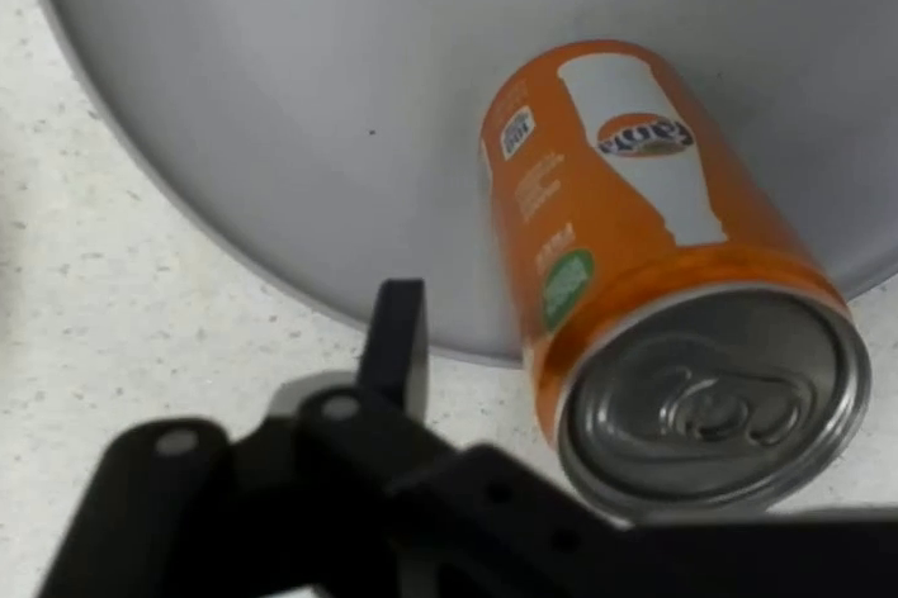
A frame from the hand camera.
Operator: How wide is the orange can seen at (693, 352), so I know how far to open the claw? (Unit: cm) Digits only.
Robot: 5.2
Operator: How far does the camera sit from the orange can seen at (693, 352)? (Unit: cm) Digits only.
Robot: 15.2
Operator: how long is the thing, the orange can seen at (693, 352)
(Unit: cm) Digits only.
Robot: 10.4
